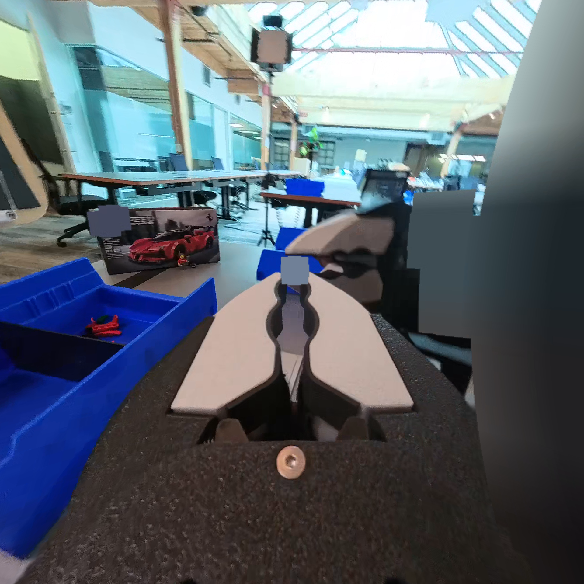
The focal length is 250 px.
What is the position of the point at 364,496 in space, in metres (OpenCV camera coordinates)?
(0.013, 0.038, 0.045)

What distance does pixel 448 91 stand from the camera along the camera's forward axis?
4.863 m

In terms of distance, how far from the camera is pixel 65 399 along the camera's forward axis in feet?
0.544

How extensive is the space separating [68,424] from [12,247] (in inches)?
145.12

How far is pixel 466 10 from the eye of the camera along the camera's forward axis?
8.288ft

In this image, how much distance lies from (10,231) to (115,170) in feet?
6.738

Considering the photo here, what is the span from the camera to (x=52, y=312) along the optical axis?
1.104 feet

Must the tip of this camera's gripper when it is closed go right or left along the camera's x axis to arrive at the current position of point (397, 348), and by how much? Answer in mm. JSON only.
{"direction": "right", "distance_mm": 35}

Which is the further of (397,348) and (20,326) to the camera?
(20,326)

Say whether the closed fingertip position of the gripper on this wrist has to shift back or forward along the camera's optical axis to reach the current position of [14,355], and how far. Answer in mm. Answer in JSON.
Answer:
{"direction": "forward", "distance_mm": 145}

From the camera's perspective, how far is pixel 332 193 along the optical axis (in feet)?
6.734

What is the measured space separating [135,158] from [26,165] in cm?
529.6

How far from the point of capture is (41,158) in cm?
371.8

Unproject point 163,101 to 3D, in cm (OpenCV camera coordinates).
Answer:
(-241.9, -357.2, 460.0)

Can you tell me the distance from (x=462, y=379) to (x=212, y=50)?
707.3cm

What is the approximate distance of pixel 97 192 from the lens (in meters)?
3.517

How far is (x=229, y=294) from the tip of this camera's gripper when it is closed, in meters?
0.405

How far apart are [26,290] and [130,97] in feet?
19.029

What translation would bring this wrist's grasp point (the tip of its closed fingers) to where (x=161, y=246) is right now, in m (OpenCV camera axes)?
(-0.321, -0.103, 0.460)

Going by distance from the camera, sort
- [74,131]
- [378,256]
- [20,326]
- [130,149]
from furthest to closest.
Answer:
1. [130,149]
2. [74,131]
3. [20,326]
4. [378,256]

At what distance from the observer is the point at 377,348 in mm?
81

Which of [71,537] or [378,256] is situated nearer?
[71,537]

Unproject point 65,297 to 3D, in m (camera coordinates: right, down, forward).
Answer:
(-0.325, 0.009, 0.352)

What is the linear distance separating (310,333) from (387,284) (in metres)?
0.124

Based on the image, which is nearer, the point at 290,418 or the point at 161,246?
the point at 290,418

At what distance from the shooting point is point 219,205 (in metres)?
4.334

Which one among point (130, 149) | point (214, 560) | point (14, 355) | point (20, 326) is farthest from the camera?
point (130, 149)
